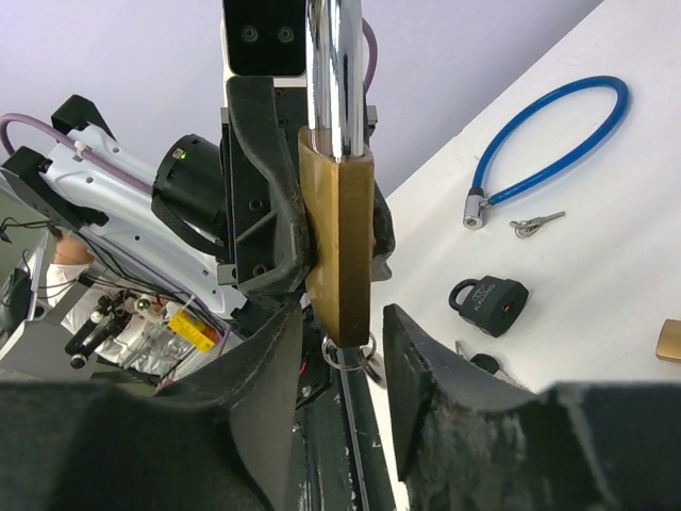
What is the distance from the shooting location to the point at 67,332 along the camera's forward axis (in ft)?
6.843

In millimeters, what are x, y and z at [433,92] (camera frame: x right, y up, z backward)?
(164, 310, -763)

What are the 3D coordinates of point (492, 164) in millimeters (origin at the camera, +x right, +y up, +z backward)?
(211, 137, -594)

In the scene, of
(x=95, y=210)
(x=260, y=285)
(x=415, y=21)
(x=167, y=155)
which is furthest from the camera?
(x=415, y=21)

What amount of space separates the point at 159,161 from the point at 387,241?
769mm

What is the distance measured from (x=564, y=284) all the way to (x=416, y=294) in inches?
7.41

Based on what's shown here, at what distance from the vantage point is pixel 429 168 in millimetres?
729

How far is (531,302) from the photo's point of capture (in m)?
0.398

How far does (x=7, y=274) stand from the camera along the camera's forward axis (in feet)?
2.741

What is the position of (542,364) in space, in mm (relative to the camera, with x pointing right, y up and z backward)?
(168, -88, -351)

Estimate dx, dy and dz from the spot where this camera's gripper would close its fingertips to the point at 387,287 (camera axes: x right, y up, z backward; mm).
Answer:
(62, -21, -443)

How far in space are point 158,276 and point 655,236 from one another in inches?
33.68

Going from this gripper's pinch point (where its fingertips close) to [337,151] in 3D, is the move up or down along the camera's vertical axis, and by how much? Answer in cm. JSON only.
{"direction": "up", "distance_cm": 4.3}

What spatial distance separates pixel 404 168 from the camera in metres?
0.829

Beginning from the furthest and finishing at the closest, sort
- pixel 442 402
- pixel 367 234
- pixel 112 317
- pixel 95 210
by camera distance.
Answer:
pixel 112 317 > pixel 95 210 > pixel 367 234 > pixel 442 402

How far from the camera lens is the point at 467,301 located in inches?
16.63

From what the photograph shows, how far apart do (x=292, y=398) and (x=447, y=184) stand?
57.9 cm

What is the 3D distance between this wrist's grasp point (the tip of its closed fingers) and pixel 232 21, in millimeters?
149

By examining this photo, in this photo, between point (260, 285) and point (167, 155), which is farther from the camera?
point (167, 155)

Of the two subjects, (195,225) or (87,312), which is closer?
(195,225)

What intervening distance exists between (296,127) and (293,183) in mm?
77

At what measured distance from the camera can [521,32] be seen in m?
0.729

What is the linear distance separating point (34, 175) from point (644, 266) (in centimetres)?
51.9

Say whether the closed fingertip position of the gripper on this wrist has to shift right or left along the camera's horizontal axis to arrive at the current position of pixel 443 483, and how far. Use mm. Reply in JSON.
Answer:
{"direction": "right", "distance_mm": 17}

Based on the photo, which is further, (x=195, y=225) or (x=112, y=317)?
(x=112, y=317)

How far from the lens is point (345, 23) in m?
0.093

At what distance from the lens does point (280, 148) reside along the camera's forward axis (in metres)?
0.160
